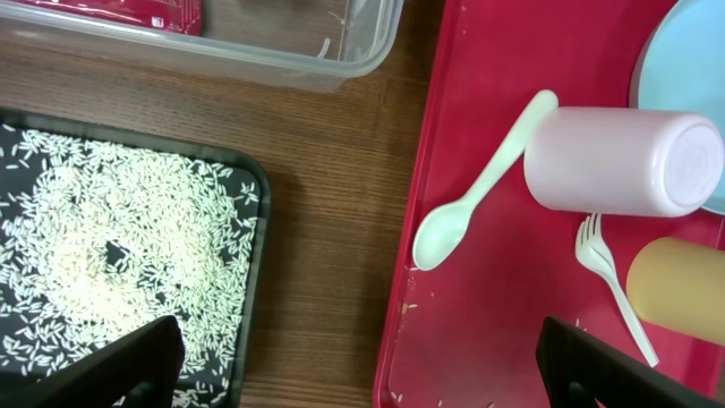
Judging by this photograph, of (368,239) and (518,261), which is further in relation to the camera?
(518,261)

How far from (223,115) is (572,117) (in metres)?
0.230

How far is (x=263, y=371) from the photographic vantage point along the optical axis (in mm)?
257

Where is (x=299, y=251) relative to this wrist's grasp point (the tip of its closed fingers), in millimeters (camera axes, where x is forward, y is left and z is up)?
(158, 43, 2)

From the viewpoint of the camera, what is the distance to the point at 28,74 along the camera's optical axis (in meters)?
0.212

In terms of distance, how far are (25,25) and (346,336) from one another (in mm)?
268

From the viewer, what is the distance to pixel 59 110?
0.217m

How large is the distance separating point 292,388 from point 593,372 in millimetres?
233

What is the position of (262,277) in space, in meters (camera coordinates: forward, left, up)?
(0.250, 0.069, -0.049)

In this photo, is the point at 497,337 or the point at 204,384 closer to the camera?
the point at 204,384

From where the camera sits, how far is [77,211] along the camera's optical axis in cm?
22.0

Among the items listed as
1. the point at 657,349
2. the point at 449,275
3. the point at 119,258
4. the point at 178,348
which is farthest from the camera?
the point at 657,349

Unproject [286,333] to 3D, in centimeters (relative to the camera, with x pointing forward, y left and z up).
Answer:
(25.7, 5.4, -9.0)

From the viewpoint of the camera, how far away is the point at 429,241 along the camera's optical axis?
260 millimetres

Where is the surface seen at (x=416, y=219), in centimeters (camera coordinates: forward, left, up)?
(26.1, -3.7, -1.0)

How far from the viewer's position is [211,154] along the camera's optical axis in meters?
0.232

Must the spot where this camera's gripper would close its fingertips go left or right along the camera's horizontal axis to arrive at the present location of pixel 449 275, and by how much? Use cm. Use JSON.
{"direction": "right", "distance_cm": 6.4}

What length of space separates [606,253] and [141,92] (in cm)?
35.3

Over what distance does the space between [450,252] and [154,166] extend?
0.204m

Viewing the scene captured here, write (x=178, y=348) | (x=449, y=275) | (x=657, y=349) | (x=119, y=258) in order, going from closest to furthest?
(x=178, y=348)
(x=119, y=258)
(x=449, y=275)
(x=657, y=349)

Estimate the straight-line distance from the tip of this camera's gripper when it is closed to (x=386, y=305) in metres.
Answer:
0.179

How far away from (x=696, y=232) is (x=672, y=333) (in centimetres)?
8.9

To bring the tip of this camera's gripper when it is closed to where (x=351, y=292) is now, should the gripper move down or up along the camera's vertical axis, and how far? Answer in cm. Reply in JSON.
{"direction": "down", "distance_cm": 2.9}

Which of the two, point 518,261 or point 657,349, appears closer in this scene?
point 518,261

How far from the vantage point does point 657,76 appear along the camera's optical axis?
0.287 m

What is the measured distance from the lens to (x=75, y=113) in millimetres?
219

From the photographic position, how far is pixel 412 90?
25.7cm
